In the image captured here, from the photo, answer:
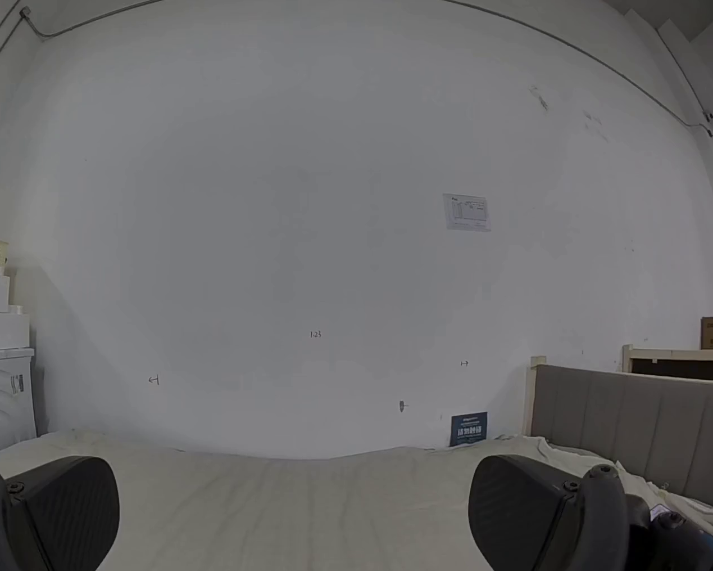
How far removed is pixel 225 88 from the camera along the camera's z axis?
1262mm

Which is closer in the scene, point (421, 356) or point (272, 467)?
point (272, 467)

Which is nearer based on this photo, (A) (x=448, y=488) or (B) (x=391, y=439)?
(A) (x=448, y=488)

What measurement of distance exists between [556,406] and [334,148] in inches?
54.14

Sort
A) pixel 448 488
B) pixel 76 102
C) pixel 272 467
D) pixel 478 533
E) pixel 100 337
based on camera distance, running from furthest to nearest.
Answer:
pixel 76 102
pixel 100 337
pixel 272 467
pixel 448 488
pixel 478 533

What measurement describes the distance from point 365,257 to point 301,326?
0.36 m

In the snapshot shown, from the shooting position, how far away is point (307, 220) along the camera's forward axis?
1.23m

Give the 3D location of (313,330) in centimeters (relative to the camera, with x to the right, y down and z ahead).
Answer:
(-15.8, 16.8, 117.5)

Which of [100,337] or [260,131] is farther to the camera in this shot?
[260,131]

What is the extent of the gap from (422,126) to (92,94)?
1.79 m

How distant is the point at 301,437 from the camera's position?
110.5cm

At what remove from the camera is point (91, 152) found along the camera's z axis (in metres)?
1.10

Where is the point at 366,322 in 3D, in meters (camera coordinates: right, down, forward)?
(0.040, 0.139, 1.215)

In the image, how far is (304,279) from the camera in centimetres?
119.6

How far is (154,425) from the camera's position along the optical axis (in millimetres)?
1003

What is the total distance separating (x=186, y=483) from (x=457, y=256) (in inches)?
50.99

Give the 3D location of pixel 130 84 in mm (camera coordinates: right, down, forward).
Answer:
(-1139, -1124, 1186)

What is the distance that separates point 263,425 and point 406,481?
1.864 ft

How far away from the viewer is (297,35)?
1.38m

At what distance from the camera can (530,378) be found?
1.27 meters

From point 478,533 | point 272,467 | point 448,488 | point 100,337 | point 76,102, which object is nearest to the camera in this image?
point 478,533

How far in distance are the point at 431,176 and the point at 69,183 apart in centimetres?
173.6

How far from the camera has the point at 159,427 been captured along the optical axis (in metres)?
1.01
